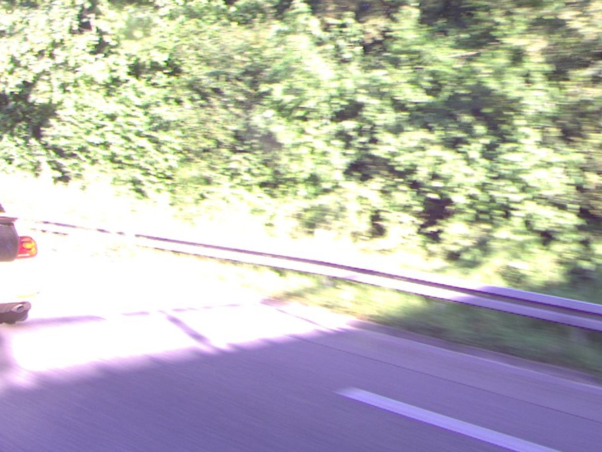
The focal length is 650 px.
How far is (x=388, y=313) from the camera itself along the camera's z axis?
9.16 meters

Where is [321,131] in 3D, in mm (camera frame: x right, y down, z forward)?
(502, -2103, 15222)

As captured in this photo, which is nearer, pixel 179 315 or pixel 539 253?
pixel 179 315

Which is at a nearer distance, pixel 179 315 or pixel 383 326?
pixel 179 315

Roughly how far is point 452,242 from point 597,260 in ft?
9.53

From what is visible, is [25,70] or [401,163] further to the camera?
[25,70]

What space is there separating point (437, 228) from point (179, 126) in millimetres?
7612

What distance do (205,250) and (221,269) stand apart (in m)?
0.54

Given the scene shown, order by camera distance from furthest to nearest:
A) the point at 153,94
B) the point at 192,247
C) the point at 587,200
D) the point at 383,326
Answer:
1. the point at 153,94
2. the point at 192,247
3. the point at 587,200
4. the point at 383,326

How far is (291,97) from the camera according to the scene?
1442 centimetres

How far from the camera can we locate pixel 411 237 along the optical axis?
1371 centimetres

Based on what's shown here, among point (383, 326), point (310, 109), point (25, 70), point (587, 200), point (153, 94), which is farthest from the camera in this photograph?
point (25, 70)

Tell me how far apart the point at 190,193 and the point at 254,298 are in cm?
705

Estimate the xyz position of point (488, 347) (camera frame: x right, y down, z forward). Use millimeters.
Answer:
(2403, 1505, 8111)

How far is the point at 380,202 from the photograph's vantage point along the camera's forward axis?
13.0m

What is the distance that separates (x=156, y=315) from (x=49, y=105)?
1394 cm

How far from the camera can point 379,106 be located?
1358cm

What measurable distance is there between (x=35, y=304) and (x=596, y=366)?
582 cm

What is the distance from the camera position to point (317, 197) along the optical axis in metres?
14.6

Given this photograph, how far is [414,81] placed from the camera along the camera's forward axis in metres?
13.6

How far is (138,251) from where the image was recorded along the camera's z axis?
13010mm

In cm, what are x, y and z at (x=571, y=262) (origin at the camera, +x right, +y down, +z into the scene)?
(470, 61, 1075)

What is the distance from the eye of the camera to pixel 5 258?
218 inches
